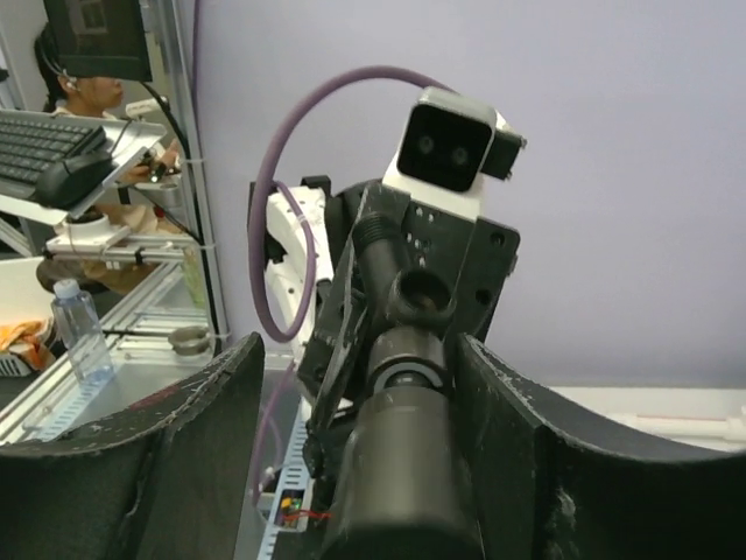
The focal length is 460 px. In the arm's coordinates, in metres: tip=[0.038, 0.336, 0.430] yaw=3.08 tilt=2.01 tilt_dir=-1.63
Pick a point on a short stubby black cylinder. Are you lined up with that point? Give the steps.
Short stubby black cylinder: at (402, 498)
Going straight down, the gripper lands at: (361, 349)
Offset right in the picture ~ 0.009 m
Offset up in the picture ~ -0.066 m
Picture right, in the arm's axes = (cos(yaw), sin(yaw)) = (cos(3.08), sin(3.08)) = (-0.998, 0.062)
Picture up, in the arm's axes = (-sin(yaw), cos(yaw)) = (-0.062, -0.998)
Move = offset right * picture right + offset up * picture up = 0.009 * (-0.998, 0.062) + (-0.066) * (-0.062, -0.998) = (-0.005, 0.066) m
Goal = tip + move = (0.038, 0.336) + (-0.005, 0.066) = (0.033, 0.402) m
Length of the move = sqrt((-0.005)**2 + 0.066**2) = 0.066 m
Lined up (within 0.02 m)? 0.066 >= 0.02, so no
